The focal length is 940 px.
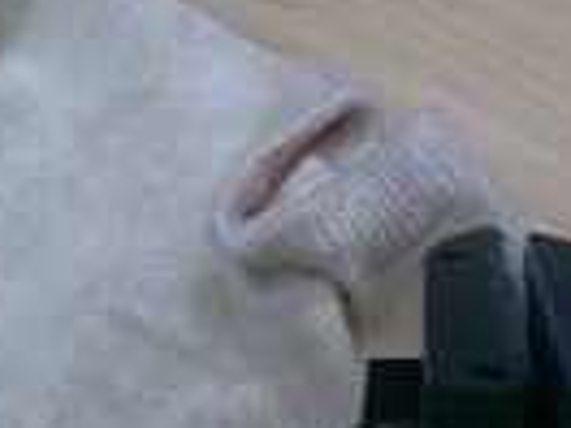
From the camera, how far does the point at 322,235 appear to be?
111 mm

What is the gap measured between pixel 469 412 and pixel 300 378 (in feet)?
0.12

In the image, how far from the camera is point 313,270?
0.11 m

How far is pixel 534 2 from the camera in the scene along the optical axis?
0.24 metres

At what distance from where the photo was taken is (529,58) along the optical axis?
22.3cm

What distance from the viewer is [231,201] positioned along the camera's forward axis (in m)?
0.12

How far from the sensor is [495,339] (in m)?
0.08

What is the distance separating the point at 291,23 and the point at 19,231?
107 millimetres

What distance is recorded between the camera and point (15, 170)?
0.527 ft

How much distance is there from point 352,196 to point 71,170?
0.06 m

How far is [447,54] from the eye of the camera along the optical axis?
22.5 centimetres

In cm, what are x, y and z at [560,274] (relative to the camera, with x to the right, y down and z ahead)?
(2.7, 0.6, 8.9)

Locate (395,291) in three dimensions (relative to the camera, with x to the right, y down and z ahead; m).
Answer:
(0.013, 0.009, 0.109)

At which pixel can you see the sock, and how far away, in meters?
[19, 283], 0.143 meters
